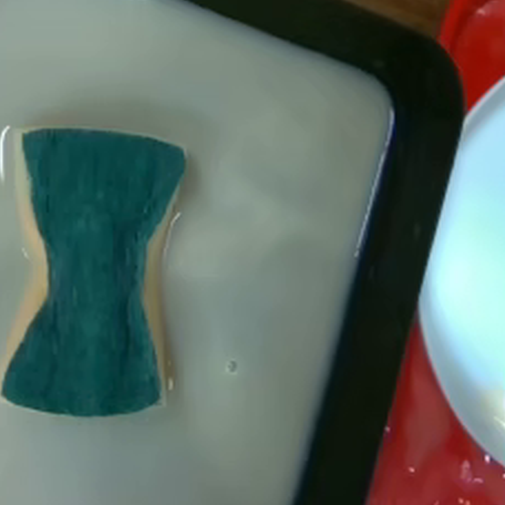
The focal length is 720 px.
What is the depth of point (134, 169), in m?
0.22
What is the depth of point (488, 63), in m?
0.30
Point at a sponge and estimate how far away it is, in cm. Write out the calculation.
Pixel: (96, 176)
Edges: (78, 415), (102, 131)
Span in pixels = sqrt((102 - 78)^2 + (415 - 131)^2) = 285 px
Actual span ≈ 8.6 cm
Depth = focal length * actual span / span in pixels = 720 * 8.6 / 285 = 21.7 cm
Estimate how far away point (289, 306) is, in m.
0.27
